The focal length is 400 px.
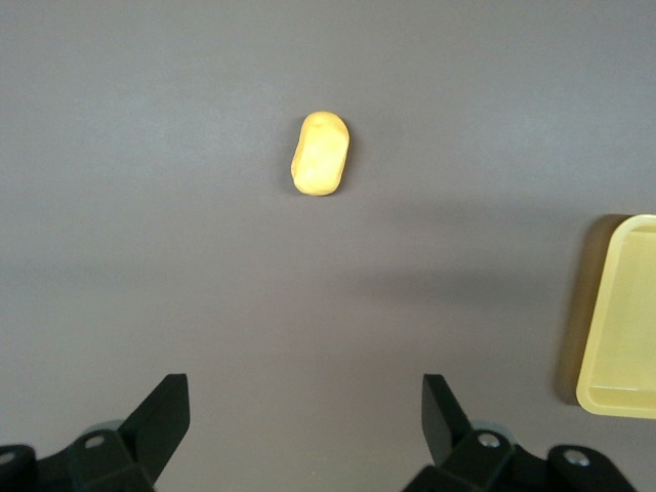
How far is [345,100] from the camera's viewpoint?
459 mm

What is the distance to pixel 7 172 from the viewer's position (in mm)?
475

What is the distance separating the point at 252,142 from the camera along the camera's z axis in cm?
46.8

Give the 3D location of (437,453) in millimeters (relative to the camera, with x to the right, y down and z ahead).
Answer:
(35, 67, 130)

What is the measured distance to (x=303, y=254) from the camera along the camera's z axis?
0.49 meters

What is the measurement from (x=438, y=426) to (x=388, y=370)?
408 mm

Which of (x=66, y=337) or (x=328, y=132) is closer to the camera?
(x=328, y=132)

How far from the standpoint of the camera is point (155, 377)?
52.4cm

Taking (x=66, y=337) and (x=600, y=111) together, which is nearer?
(x=600, y=111)

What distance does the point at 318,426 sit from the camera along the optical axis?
536mm

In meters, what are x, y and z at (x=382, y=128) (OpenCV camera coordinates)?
(0.060, -0.142, 0.463)

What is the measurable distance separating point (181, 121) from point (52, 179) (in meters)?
0.17

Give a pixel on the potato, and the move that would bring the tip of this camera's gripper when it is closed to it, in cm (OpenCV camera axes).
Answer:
[320,154], offset (-0.1, -16.3, 25.4)

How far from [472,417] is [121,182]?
0.54 meters

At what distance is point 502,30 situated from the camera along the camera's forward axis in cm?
44.1

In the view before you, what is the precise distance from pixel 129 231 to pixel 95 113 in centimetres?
14.2

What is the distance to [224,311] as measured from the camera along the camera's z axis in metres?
0.51
